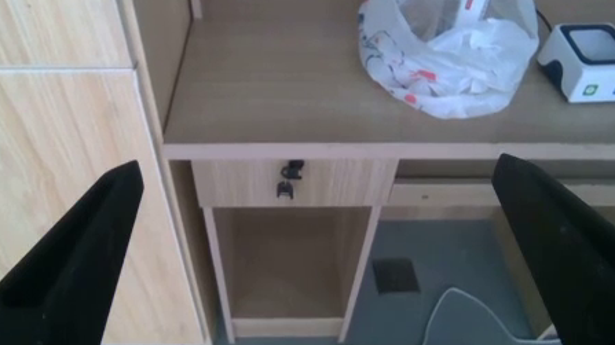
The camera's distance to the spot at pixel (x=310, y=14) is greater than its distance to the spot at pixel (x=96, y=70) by 27.8 centimetres.
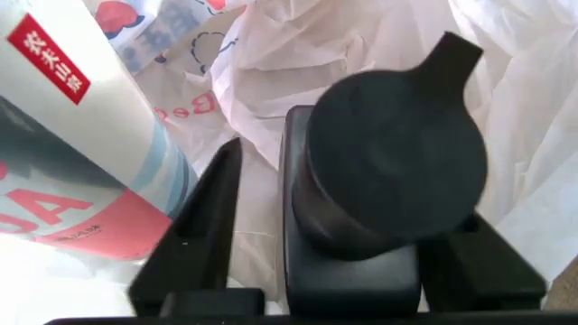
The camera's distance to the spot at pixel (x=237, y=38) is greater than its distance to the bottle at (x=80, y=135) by 13.1 centimetres.
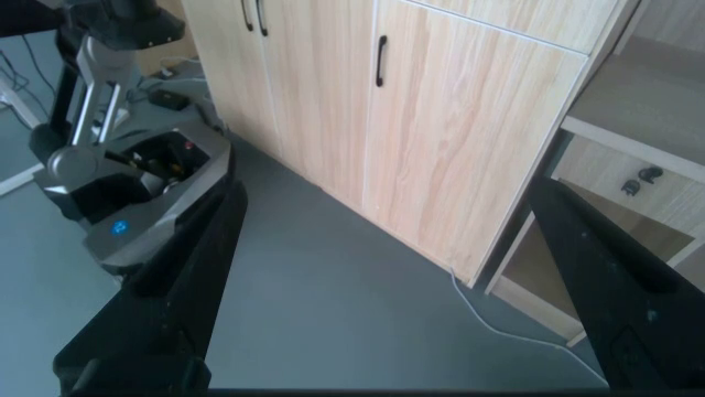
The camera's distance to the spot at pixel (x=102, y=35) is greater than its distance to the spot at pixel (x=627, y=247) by 50.4 centimetres.
